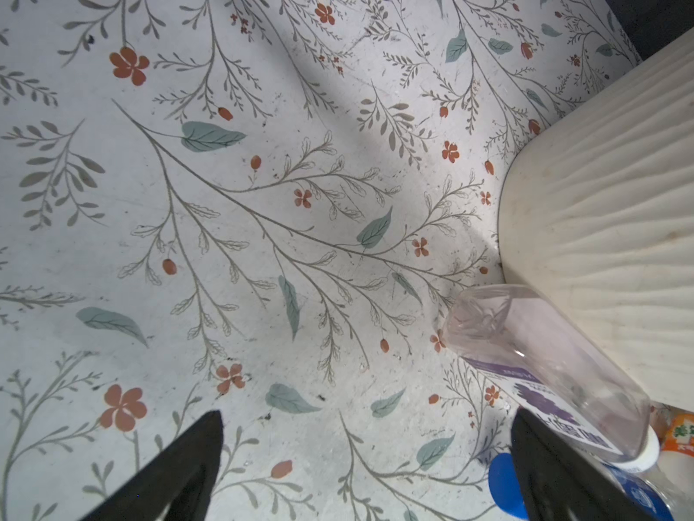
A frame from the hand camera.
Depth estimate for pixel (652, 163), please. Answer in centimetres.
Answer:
13.2 cm
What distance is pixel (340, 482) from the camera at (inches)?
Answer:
6.6 in
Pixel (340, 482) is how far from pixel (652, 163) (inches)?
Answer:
8.9 in
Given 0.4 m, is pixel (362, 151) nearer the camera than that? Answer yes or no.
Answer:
yes
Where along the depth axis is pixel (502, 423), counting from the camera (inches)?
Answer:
8.2 in
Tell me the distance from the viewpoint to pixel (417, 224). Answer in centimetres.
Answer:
20.8 cm
